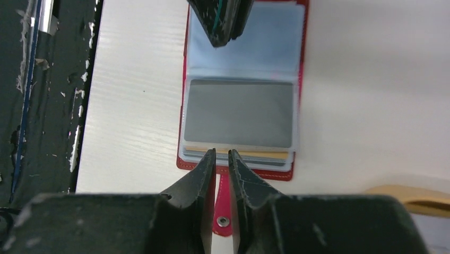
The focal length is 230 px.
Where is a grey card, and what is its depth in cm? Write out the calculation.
Location: (239, 111)
Edges: (187, 109), (293, 115)
Apparent size = sqrt((293 - 187)^2 + (115 - 109)^2) = 106 px
Real size: about 8.7 cm
Distance = focal length * real size / apparent size = 230 * 8.7 / 106 = 18.9 cm
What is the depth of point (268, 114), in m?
0.18
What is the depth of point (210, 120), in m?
0.19
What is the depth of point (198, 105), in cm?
19.2
